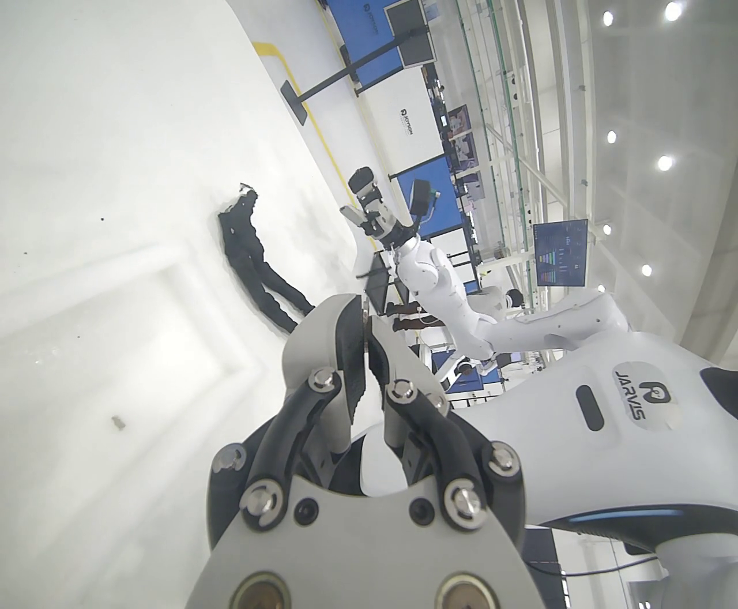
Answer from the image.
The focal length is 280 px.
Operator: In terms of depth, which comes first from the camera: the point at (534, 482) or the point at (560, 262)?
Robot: The point at (534, 482)
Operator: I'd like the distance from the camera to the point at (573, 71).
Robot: 3.32 m
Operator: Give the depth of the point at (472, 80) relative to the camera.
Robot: 4.27 m
